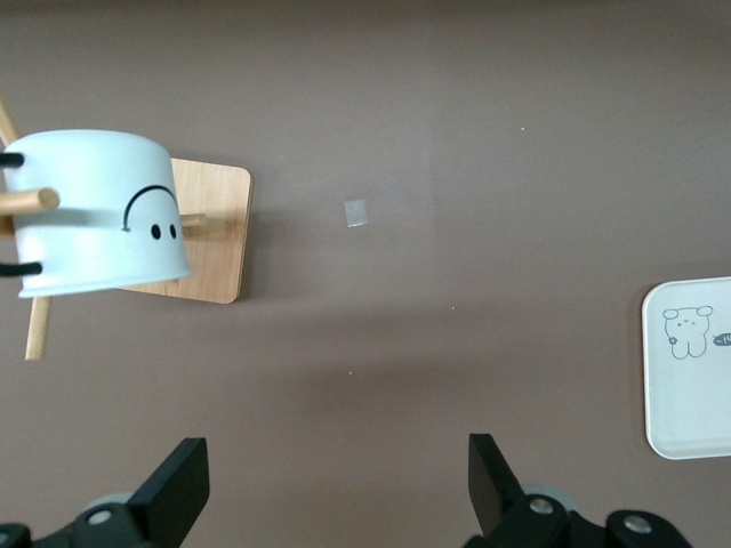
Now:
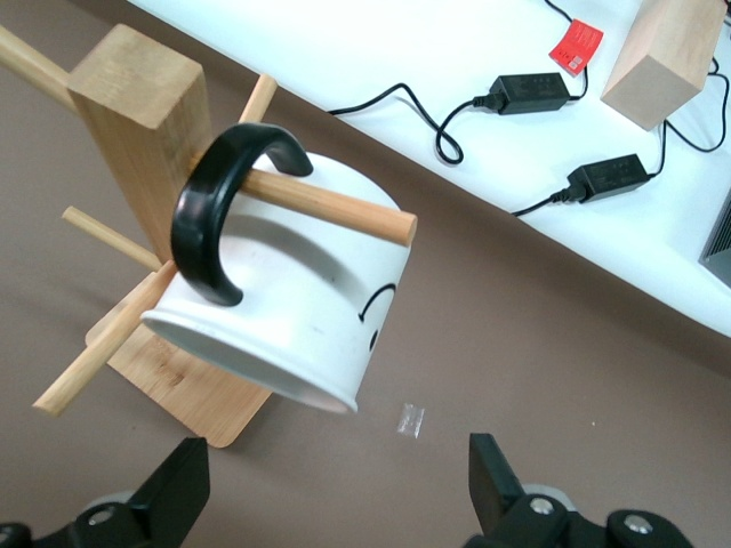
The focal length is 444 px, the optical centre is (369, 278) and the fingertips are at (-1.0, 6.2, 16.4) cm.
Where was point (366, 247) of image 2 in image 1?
[95, 185]
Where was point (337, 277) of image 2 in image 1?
[86, 219]
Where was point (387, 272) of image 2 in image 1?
[128, 187]
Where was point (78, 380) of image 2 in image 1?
[37, 337]
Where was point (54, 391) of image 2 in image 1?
[29, 347]
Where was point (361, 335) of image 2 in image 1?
[134, 239]
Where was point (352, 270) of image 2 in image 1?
[93, 208]
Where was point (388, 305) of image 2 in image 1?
[151, 202]
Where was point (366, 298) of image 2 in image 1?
[120, 216]
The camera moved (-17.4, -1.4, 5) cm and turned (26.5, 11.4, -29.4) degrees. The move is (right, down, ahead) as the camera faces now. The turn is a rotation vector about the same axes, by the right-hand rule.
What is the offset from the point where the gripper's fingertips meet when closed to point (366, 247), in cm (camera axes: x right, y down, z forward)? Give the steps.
Same point in image 1: (95, 185)
Lens distortion: small
Corrected for the turn = (95, 185) rotated by (-26.5, -11.4, 29.4) degrees = (20, 229)
Shift in x = 20 - 366 = -346 px
Pixels from centre = 20 - 369 = -349 px
Depth = (focal length × move right - pixels from centre × move ahead) / shift = (444 × (-17.4) - (-349) × 5) / (-346) = (-7725.6 - (-1745)) / (-346) = -5980.6 / (-346) = 17.3 cm
Right of the camera = (x - centre x) × depth / focal length = (366 - 369) × 17.3 / 444 = -0.1 cm
Down from the camera = (y - centre y) × depth / focal length = (247 - 278) × 17.3 / 444 = -1.2 cm
From the fingertips = (right, down, depth) - fingertips = (-0.1, -1.2, 17.3) - (-1.0, 6.2, 16.4) = (0.9, -7.4, 0.9) cm
Between the fingers? no
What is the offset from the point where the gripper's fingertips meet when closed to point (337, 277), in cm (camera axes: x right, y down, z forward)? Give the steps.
Same point in image 1: (86, 219)
Lens distortion: small
Corrected for the turn = (86, 219) rotated by (-26.5, -11.4, 29.4) degrees = (-19, 251)
Shift in x = -19 - 337 = -356 px
Pixels from centre = -19 - 369 = -388 px
Depth = (focal length × move right - pixels from centre × move ahead) / shift = (444 × (-17.4) - (-388) × 5) / (-356) = (-7725.6 - (-1940)) / (-356) = -5785.6 / (-356) = 16.3 cm
Right of the camera = (x - centre x) × depth / focal length = (337 - 369) × 16.3 / 444 = -1.2 cm
Down from the camera = (y - centre y) × depth / focal length = (277 - 278) × 16.3 / 444 = 0.0 cm
From the fingertips = (right, down, depth) - fingertips = (-1.2, 0.0, 16.3) - (-1.0, 6.2, 16.4) = (-0.2, -6.2, -0.1) cm
Between the fingers? no
